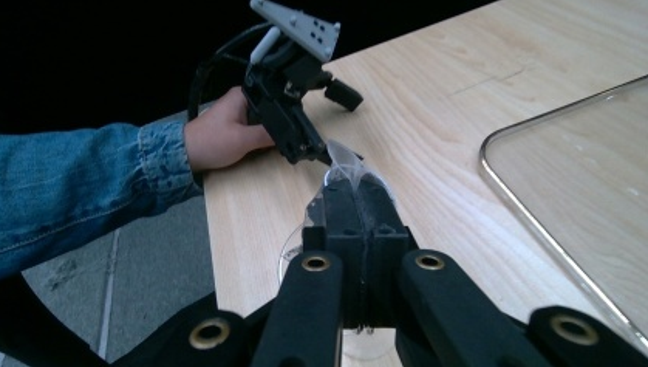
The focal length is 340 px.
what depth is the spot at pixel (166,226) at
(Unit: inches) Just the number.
47.9
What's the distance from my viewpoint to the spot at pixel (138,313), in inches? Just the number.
39.8
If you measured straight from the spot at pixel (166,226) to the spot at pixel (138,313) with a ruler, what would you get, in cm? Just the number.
31.3
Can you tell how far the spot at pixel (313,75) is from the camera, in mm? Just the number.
292
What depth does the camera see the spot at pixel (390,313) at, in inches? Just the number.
3.2
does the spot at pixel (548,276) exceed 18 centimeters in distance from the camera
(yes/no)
yes
